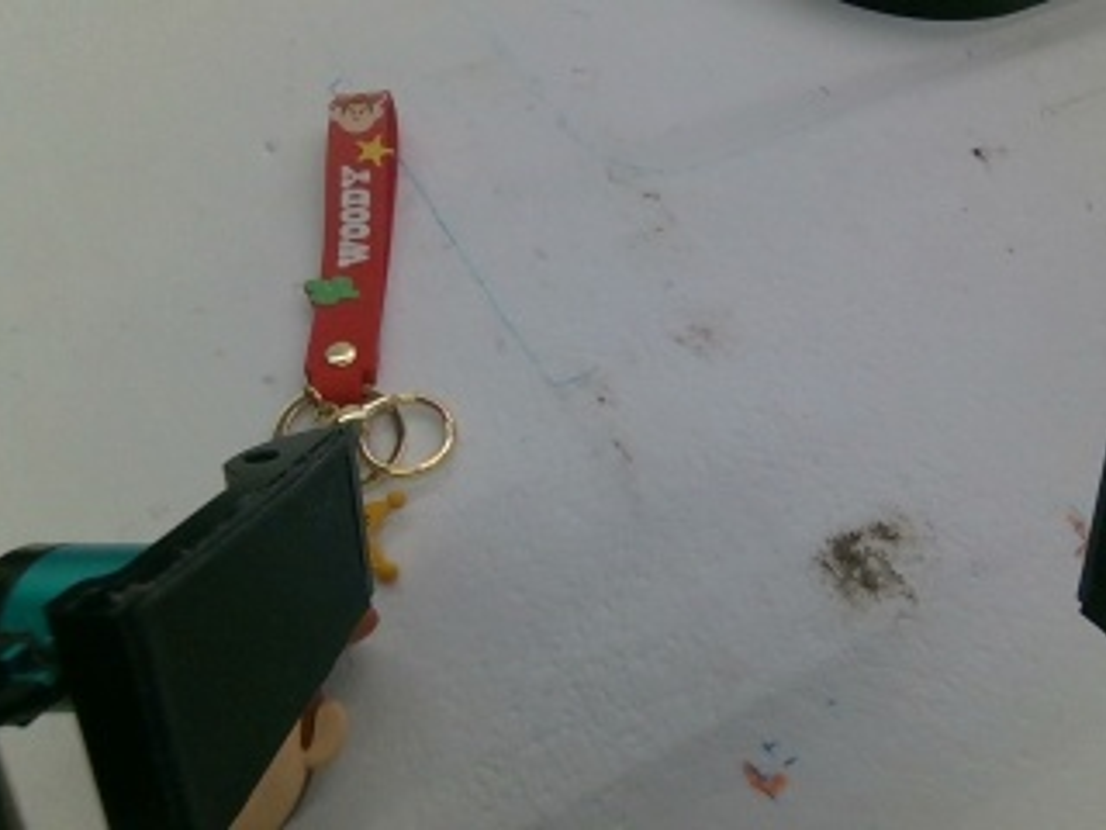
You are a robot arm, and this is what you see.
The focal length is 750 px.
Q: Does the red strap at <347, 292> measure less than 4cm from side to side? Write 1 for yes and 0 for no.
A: 1
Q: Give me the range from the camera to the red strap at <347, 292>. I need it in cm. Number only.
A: 19.7
